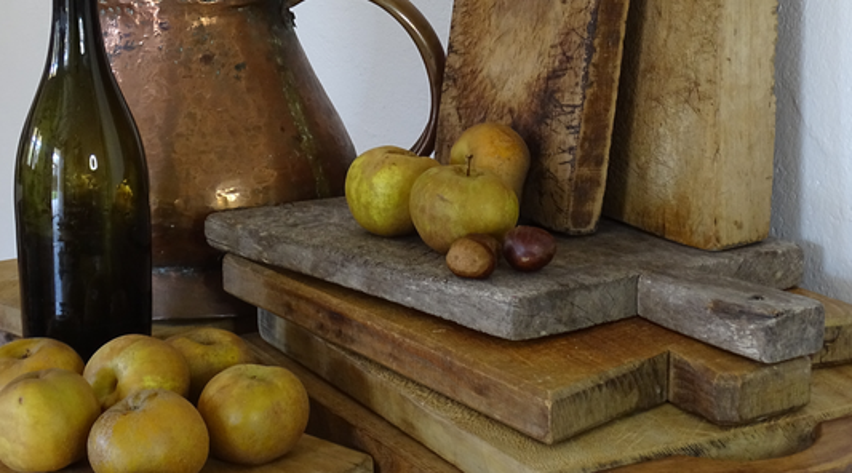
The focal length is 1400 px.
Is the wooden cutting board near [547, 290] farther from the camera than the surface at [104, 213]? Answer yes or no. no
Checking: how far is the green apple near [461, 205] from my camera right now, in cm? 98.0
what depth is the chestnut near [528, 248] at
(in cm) 94.0
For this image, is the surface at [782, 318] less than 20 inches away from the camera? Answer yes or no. no
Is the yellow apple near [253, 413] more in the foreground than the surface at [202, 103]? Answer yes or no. yes
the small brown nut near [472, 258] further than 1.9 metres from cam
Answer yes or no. no
